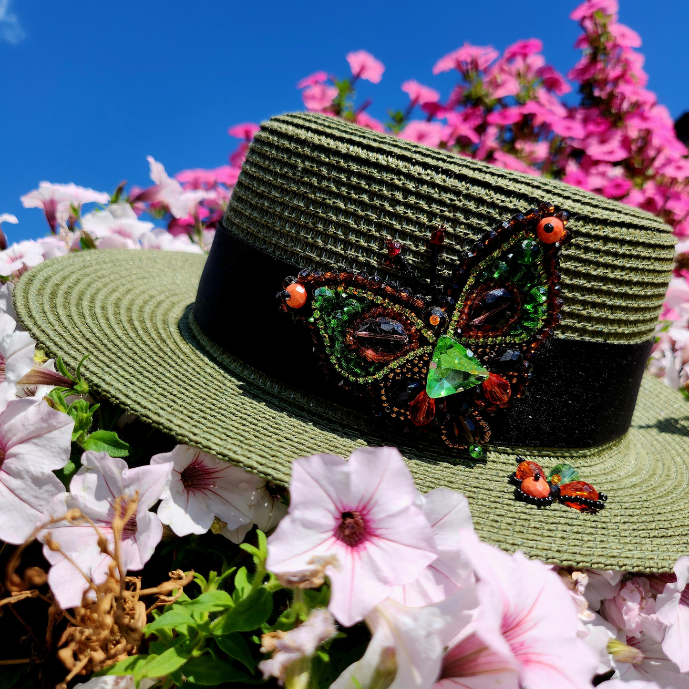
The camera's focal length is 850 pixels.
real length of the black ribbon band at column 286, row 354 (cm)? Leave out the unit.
17.7
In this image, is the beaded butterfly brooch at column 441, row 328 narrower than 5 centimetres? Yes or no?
no
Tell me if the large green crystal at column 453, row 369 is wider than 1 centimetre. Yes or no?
yes
